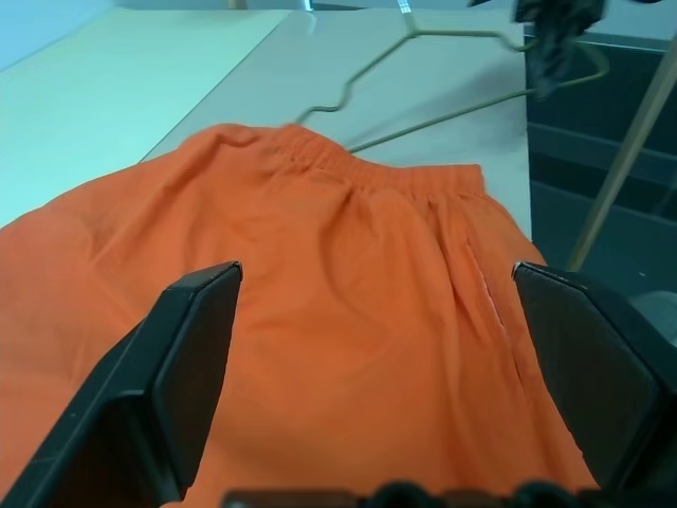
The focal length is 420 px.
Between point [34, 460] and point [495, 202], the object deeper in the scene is point [495, 202].
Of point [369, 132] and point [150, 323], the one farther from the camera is point [369, 132].
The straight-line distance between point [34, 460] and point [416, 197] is thirty-one centimetres.
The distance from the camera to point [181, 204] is thirty-five centimetres.
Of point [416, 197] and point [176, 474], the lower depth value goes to point [176, 474].
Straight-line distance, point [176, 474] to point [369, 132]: forty-one centimetres.
